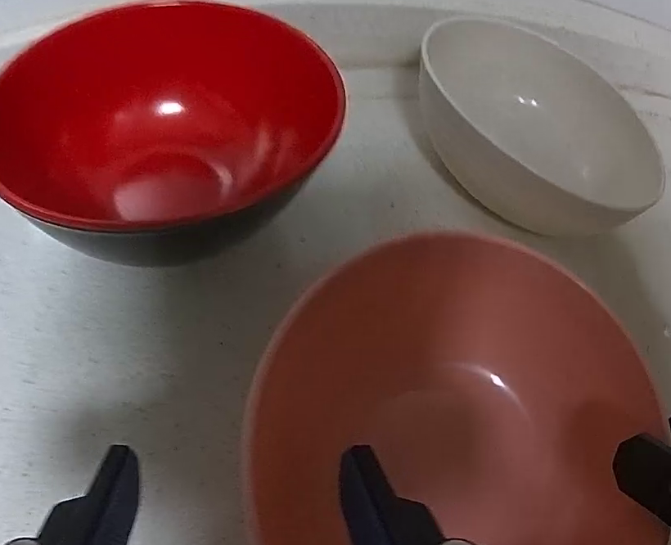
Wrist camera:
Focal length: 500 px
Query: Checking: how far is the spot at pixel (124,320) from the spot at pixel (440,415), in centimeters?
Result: The estimated distance from the spot at pixel (440,415) to the spot at pixel (124,320) is 11.5cm.
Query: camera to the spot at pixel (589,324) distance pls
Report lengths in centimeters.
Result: The spot at pixel (589,324) has a depth from the camera of 14.9cm.
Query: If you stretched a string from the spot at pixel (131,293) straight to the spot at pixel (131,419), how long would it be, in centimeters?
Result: The straight-line distance between the spot at pixel (131,293) and the spot at pixel (131,419) is 4.9cm.
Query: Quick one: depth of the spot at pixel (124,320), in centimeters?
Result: The spot at pixel (124,320) lies at roughly 16.8cm from the camera.
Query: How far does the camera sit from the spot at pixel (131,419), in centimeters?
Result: Seen from the camera, the spot at pixel (131,419) lies at a depth of 15.0cm.
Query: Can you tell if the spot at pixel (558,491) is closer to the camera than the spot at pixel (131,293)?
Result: Yes.
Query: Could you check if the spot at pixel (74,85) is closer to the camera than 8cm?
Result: No.
